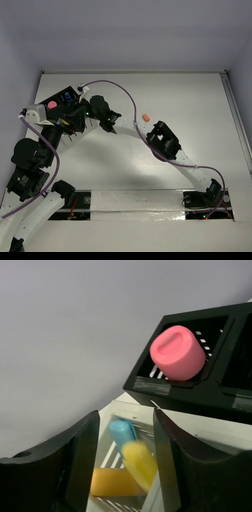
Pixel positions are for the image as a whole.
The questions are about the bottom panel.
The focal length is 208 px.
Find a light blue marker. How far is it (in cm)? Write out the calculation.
Pixel: (122, 431)
Edge pixels: (114, 440), (135, 432)
Apparent size = √((135 - 114)² + (440 - 432)²) = 22 px
Real size ≈ 2.1 cm
Distance from the camera = focal length · real size / apparent size = 208 · 2.1 / 22 = 19.9 cm
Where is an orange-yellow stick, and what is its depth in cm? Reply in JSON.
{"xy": [109, 483], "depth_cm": 17.4}
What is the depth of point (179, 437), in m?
0.092
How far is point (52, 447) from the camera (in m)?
0.081
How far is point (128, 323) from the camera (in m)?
0.357
